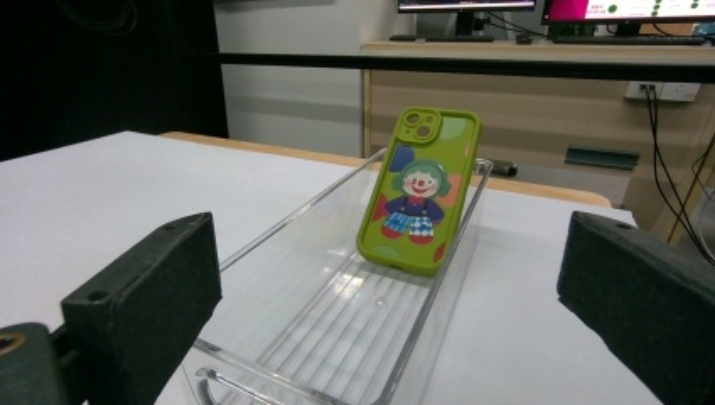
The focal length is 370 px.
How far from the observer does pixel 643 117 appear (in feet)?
3.874

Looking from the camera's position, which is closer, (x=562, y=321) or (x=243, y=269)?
(x=243, y=269)

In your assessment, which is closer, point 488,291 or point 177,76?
point 488,291

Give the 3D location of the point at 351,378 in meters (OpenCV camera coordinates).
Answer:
(-0.003, 0.095, 0.196)

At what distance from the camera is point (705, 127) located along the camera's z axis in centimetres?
112.3

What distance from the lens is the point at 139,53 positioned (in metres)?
1.472

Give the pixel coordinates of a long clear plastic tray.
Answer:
[353, 321]

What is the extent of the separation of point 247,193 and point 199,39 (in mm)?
1335

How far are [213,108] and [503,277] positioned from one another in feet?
5.236

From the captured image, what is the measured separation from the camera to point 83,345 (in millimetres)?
56

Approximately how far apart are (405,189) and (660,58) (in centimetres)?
122.4

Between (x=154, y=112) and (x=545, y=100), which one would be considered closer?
(x=545, y=100)

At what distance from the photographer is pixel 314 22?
1497 millimetres

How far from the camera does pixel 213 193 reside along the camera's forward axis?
43.5 cm

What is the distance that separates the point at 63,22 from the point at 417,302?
1.621 m

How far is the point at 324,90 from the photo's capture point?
1.619 m

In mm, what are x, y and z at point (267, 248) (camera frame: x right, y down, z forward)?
(-49, 26, 202)

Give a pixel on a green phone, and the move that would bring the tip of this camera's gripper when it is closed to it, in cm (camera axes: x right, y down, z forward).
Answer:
[419,188], offset (4.3, -1.8, 19.2)

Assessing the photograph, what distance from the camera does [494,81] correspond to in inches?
52.39
